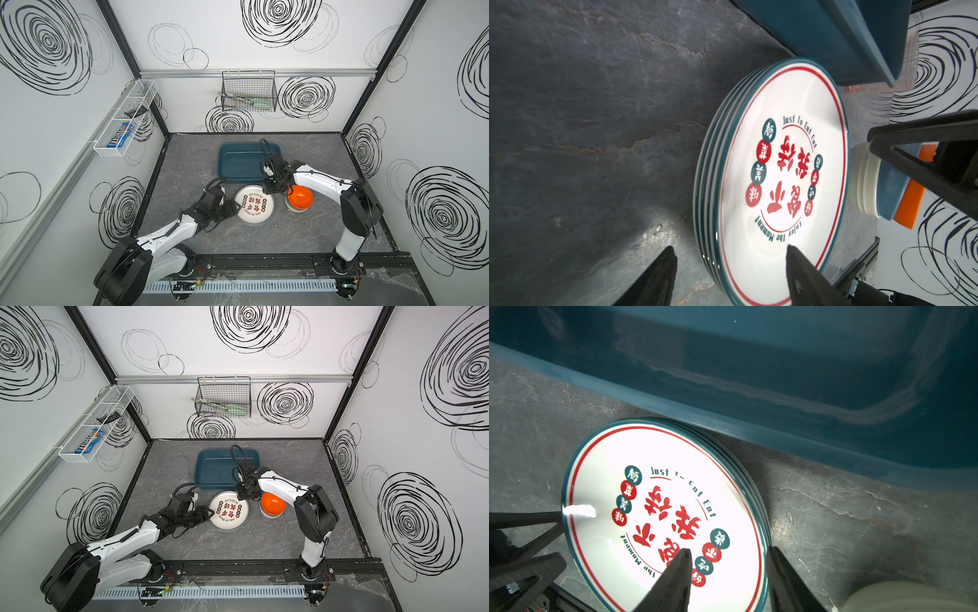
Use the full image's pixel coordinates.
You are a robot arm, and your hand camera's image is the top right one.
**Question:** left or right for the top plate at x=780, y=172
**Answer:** Confirmed: right.

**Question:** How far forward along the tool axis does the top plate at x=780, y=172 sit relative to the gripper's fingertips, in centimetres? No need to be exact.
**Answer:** Approx. 7 centimetres.

